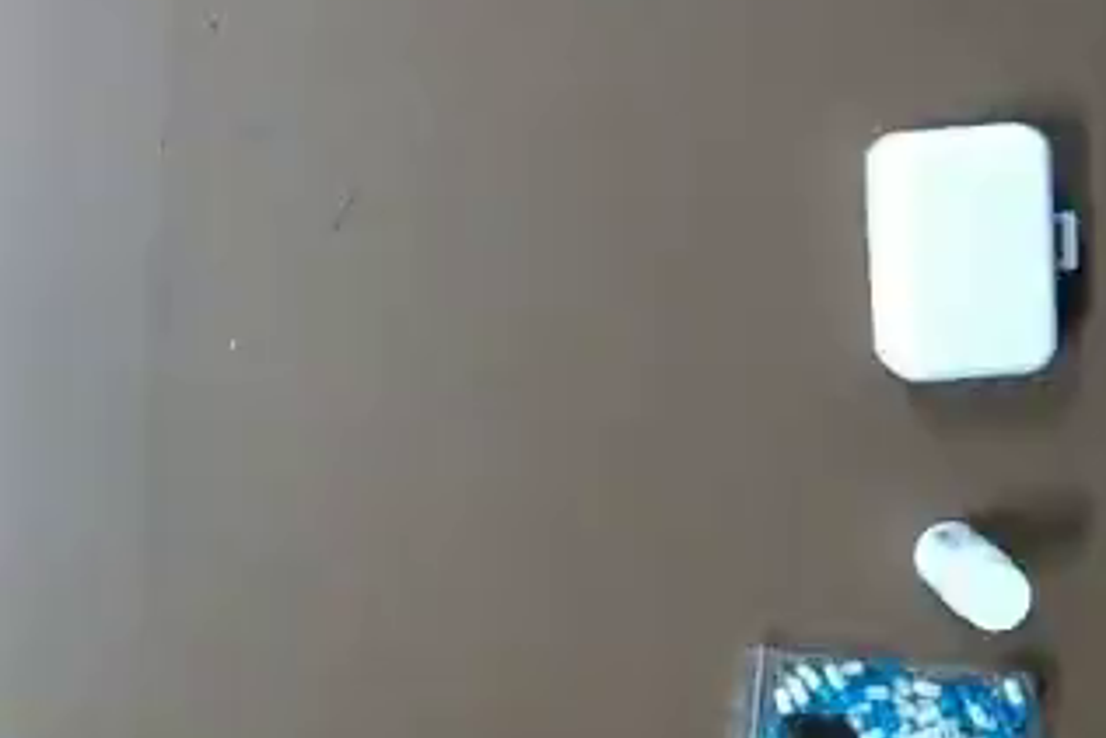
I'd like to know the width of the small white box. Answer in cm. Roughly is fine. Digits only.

8

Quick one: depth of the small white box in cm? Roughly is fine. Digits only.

57

